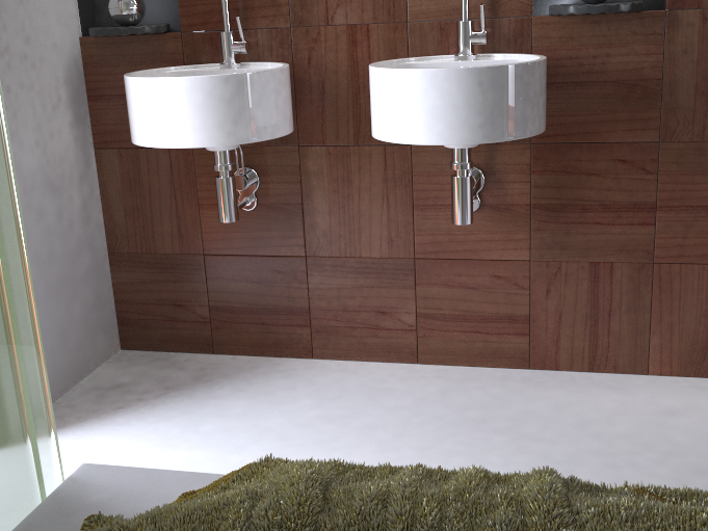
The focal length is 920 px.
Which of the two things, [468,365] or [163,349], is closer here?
[468,365]

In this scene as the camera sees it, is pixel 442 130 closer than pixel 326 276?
Yes

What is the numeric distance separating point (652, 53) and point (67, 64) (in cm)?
155

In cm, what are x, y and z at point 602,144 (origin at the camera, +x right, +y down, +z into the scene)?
(63, -31, 236)

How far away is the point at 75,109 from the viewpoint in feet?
8.54

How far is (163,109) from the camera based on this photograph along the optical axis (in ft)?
7.13

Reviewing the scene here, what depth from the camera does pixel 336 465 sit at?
113cm

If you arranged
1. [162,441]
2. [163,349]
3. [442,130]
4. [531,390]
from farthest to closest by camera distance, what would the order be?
[163,349]
[531,390]
[162,441]
[442,130]

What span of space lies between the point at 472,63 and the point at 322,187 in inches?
21.5

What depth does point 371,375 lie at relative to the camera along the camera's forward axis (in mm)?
2596

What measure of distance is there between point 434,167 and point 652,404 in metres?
0.83

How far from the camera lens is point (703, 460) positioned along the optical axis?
2047 mm

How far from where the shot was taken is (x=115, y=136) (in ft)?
8.79

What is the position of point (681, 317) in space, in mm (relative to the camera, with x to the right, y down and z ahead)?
(864, 137, 2438)

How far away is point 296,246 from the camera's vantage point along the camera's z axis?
8.66ft

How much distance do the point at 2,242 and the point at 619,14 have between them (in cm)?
170

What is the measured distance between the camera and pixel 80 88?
263cm

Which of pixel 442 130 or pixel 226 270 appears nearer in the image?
pixel 442 130

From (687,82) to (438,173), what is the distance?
658mm

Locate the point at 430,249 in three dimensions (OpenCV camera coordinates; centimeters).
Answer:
(21, -4, 255)

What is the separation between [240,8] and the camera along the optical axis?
8.14ft

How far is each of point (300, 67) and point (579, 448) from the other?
122 centimetres

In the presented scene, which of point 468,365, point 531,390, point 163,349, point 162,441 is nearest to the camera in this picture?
point 162,441
